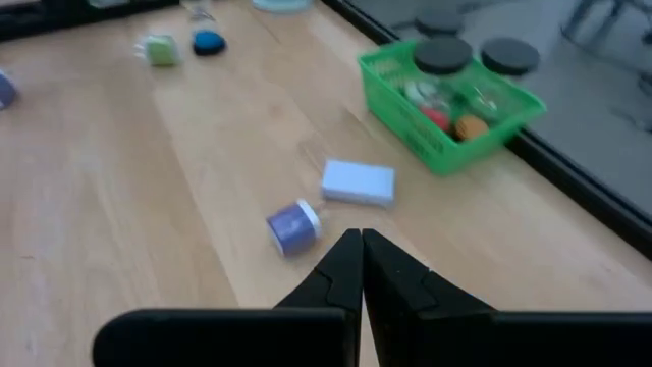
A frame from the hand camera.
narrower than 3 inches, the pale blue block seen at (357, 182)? Yes.
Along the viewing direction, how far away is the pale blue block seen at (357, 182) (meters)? Around 0.29 meters.
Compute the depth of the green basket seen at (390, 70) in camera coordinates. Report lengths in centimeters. Around 36 centimeters.
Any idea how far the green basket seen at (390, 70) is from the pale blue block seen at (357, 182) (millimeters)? Around 150 millimeters.
